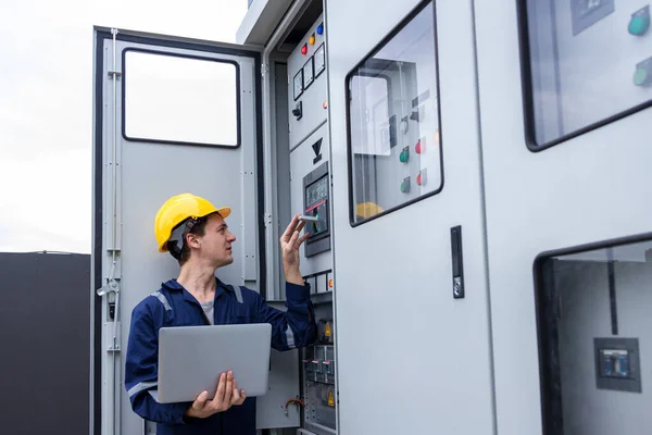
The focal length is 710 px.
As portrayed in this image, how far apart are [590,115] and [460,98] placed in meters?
0.37

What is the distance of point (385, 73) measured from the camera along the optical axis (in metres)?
2.04

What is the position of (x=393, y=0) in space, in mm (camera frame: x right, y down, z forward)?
(183, -584, 1911)

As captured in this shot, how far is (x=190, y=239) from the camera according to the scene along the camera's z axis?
299 centimetres

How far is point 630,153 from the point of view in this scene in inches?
43.4

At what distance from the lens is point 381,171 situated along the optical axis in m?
2.07

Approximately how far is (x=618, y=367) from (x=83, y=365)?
478cm

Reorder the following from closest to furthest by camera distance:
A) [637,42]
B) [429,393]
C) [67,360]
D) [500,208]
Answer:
1. [637,42]
2. [500,208]
3. [429,393]
4. [67,360]

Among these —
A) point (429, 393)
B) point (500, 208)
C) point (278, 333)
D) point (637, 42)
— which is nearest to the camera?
point (637, 42)

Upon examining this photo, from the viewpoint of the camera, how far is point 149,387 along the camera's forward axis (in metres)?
2.66

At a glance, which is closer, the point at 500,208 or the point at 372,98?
the point at 500,208

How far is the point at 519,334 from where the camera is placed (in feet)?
4.45

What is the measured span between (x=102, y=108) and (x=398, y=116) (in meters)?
1.62

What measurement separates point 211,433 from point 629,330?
1.95m

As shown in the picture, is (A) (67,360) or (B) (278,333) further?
(A) (67,360)

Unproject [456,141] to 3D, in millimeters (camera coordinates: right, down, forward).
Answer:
(291, -168, 1575)

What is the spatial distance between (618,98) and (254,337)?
1613 millimetres

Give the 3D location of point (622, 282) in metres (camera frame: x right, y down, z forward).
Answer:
(0.51, 0.11, 1.21)

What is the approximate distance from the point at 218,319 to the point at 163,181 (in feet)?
2.30

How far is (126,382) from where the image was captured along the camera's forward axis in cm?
274

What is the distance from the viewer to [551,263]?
1310 mm

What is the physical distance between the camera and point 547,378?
1297 millimetres

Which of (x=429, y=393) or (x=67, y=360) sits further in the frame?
(x=67, y=360)
